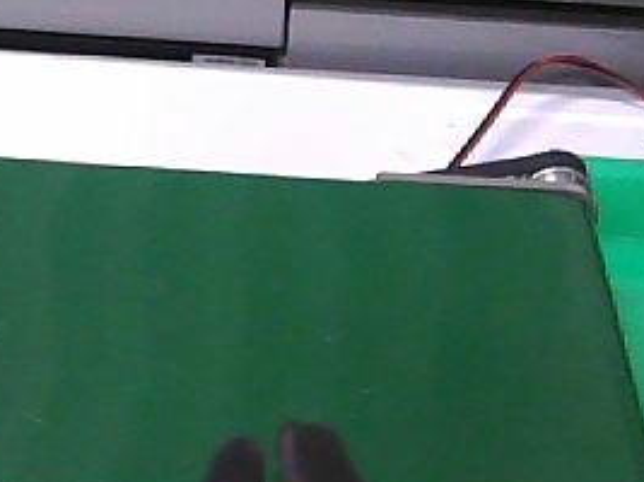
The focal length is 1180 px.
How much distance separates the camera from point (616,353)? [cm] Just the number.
36.1

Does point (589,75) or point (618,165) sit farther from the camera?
point (589,75)

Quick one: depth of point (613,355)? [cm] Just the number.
36.0

